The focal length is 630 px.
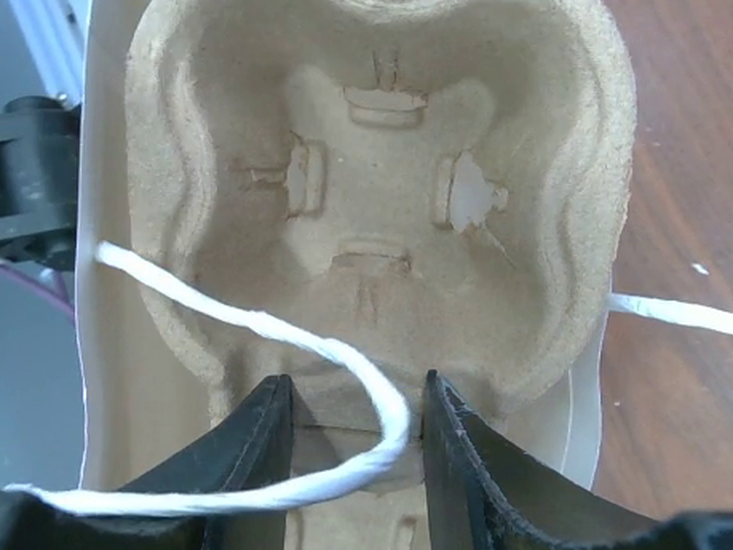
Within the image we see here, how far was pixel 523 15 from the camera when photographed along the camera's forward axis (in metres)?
0.129

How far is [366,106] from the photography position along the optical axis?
0.544 feet

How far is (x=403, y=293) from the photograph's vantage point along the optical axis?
0.552ft

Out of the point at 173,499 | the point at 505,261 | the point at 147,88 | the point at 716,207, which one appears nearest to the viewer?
the point at 173,499

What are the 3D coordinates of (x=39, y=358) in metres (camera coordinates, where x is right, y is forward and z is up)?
(-0.267, 0.506, -0.068)

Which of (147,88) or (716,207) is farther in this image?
(716,207)

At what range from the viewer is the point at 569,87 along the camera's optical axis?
0.435 ft

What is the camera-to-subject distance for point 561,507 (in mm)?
73

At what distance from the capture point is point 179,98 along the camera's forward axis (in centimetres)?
13.1

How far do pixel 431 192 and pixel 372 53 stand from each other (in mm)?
42

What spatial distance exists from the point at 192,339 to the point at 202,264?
17 mm

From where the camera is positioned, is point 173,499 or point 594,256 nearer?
point 173,499

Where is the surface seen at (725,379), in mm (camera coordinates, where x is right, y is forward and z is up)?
(200, 346, -58)

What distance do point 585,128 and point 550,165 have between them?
10mm

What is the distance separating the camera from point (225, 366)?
0.473ft

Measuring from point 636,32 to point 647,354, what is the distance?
0.182 metres

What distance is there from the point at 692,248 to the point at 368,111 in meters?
0.261

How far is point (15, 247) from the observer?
330 millimetres

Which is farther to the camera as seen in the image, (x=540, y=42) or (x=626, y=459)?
(x=626, y=459)

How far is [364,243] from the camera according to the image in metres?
0.175

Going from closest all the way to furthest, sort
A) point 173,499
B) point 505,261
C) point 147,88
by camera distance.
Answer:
1. point 173,499
2. point 147,88
3. point 505,261

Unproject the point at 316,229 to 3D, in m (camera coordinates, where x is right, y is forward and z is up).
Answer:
(-0.014, 0.175, 0.012)

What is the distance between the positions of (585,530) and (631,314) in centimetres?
32.3
